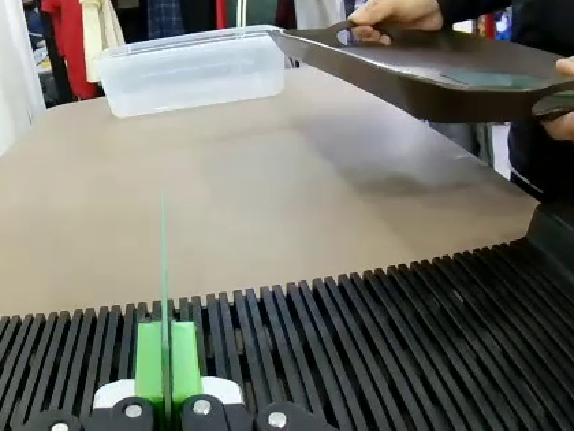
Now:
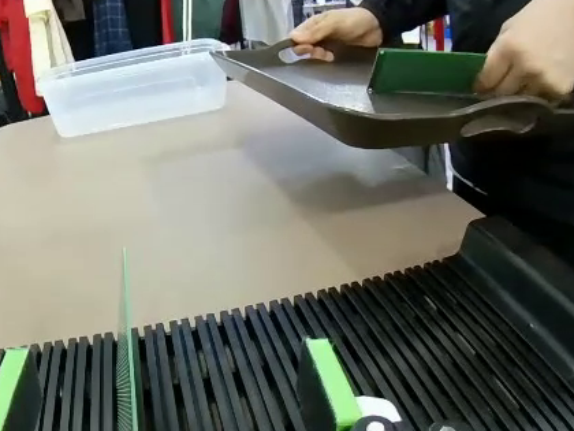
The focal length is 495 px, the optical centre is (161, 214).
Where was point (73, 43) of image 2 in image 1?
[125, 31]
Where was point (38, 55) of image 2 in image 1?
[91, 42]
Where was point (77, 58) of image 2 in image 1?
[132, 42]
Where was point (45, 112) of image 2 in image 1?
[99, 95]
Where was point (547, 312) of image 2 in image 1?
out of view
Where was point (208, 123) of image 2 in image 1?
[266, 108]
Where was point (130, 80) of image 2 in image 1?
[188, 61]
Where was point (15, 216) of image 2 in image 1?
[69, 189]
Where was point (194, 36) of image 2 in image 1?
[250, 25]
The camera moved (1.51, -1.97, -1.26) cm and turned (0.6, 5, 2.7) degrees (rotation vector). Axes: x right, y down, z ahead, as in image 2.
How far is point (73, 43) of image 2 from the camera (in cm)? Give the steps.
In image 1: (125, 31)
Lens distortion: too large to triangulate
Depth ≈ 194.6 cm
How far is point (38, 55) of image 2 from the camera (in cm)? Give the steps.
In image 1: (91, 42)
Lens distortion: too large to triangulate
Depth ≈ 192.6 cm
